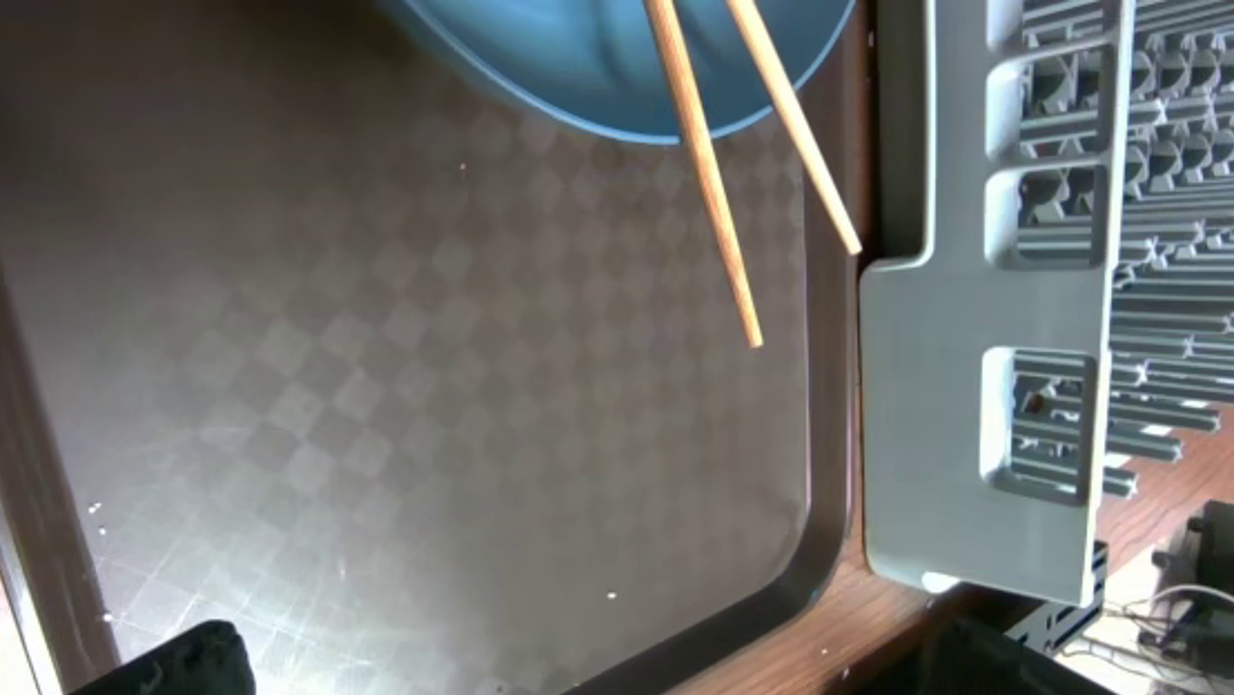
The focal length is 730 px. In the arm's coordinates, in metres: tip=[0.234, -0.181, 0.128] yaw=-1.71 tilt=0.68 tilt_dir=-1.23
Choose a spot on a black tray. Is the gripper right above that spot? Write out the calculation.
Black tray: pixel (339, 297)
Spot straight below the gripper: (300, 457)
Gap right in the image ≈ 0.013 m
Gap up in the image ≈ 0.044 m
Image right, in the arm's axes = (cos(yaw), sin(yaw)) = (cos(-1.71), sin(-1.71)) = (-0.139, -0.990)
Image up, in the arm's axes = (-sin(yaw), cos(yaw)) = (0.990, -0.139)
Move = gap right * image right + gap up * image up = 0.013 * (-0.139, -0.990) + 0.044 * (0.990, -0.139) = (0.042, -0.019) m
New position = tip + move = (0.234, -0.181) + (0.042, -0.019) = (0.276, -0.200) m
Length of the move = sqrt(0.042^2 + (-0.019)^2) = 0.046 m
Lined up (within 0.02 m)? 0.046 >= 0.02, so no
